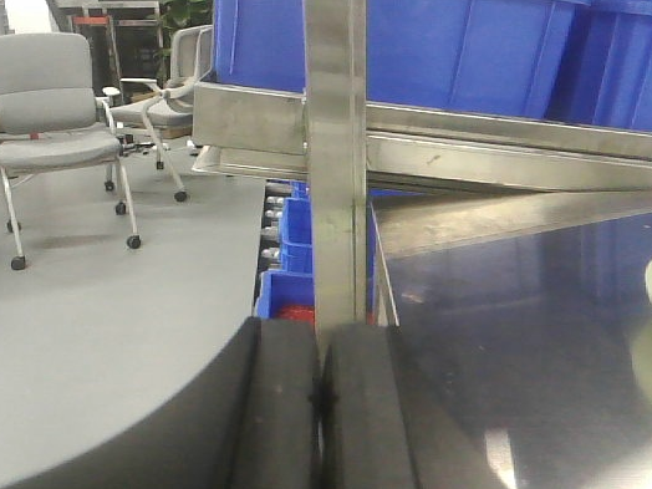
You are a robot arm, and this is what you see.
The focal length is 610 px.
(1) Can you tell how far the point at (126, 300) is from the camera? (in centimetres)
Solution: 207.9
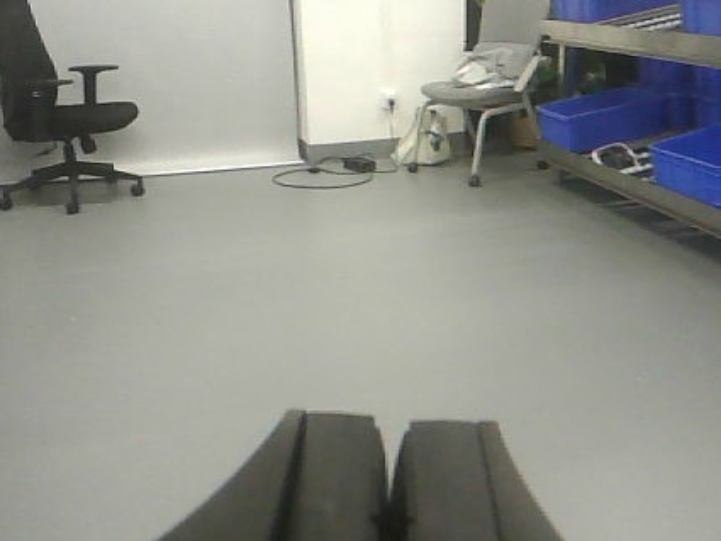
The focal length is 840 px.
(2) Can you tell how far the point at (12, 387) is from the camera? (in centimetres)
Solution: 225.0
